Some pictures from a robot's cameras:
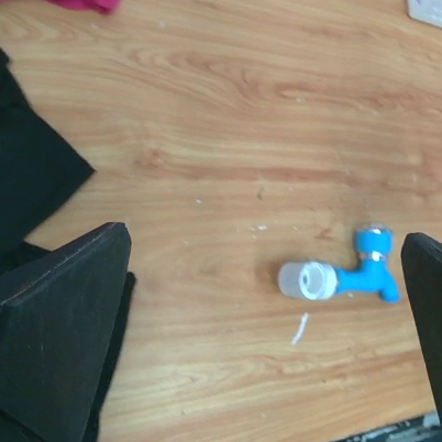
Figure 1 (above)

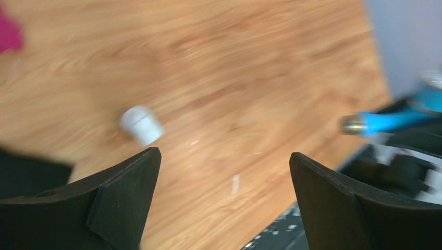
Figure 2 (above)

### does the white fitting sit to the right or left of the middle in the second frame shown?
left

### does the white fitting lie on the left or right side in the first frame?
right

